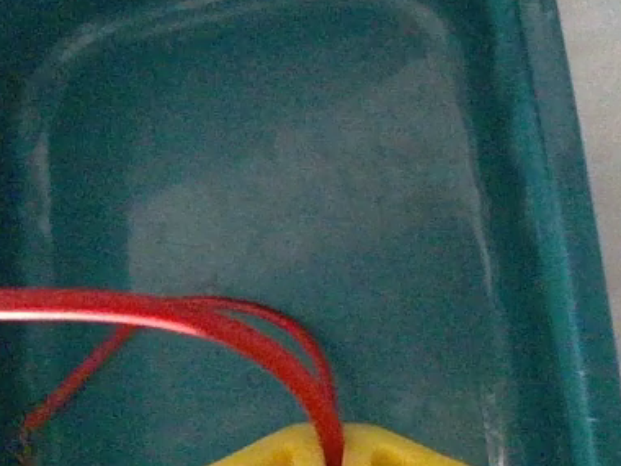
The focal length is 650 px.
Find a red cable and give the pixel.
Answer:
[49, 306]

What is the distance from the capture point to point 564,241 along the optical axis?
0.311ft

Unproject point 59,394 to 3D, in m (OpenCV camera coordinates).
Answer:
(-0.073, 0.047, 0.189)

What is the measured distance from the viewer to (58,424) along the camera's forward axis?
189mm

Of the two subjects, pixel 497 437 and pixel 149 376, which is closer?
pixel 497 437

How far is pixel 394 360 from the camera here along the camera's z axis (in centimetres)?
16.2

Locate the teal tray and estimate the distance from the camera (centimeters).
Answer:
(546, 180), 9.8 centimeters

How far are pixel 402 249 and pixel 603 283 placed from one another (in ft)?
0.239

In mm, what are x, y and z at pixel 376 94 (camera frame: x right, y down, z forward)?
(17, -36, 168)

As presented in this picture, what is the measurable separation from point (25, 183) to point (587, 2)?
0.165m

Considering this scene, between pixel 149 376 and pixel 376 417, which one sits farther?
pixel 149 376

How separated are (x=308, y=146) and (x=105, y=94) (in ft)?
0.216

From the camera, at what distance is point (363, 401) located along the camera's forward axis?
16.3cm

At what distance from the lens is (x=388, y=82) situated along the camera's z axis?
16.7 centimetres

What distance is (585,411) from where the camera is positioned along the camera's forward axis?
0.301 ft

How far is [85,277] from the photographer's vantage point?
190 mm

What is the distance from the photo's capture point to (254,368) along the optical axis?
0.174m

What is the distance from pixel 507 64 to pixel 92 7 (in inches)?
4.73

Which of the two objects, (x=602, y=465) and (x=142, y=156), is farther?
(x=142, y=156)
